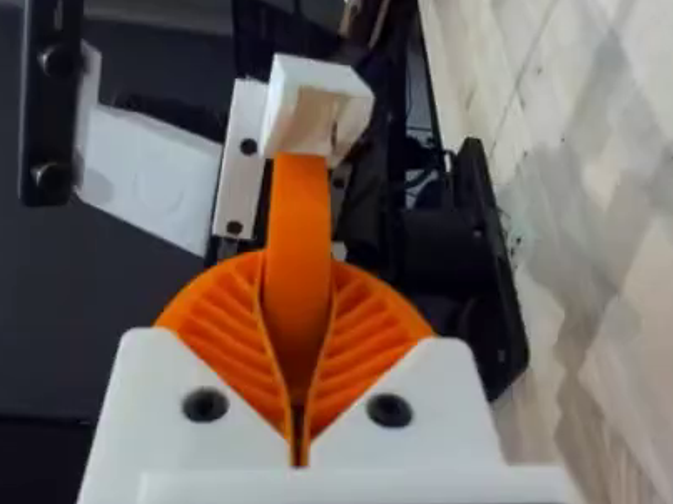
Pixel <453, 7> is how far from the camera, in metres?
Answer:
About 0.60m from the camera.
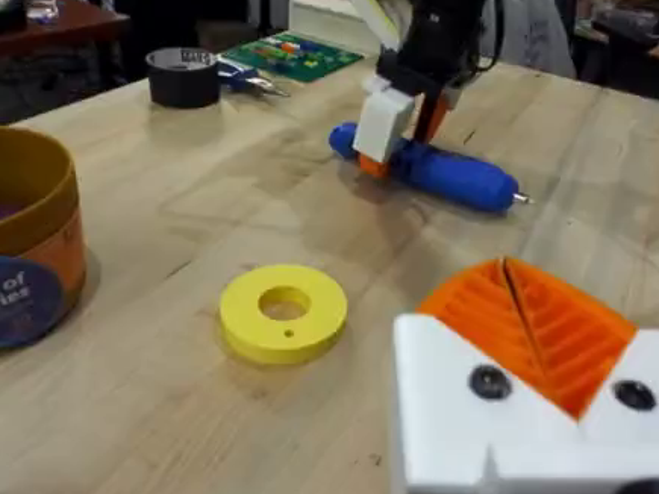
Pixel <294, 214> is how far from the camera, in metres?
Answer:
About 0.51m from the camera.
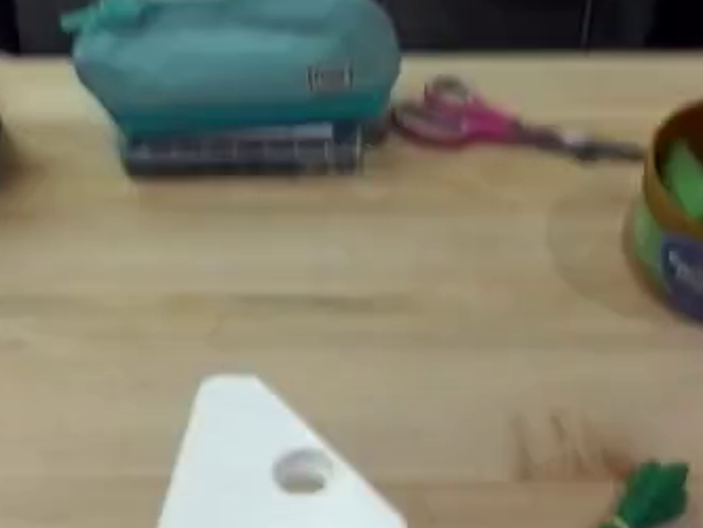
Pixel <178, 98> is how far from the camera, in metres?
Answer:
About 0.59m from the camera.
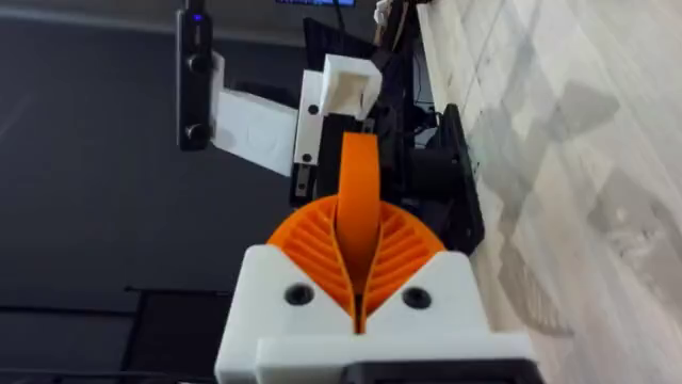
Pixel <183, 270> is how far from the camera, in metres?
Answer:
About 2.31m from the camera.
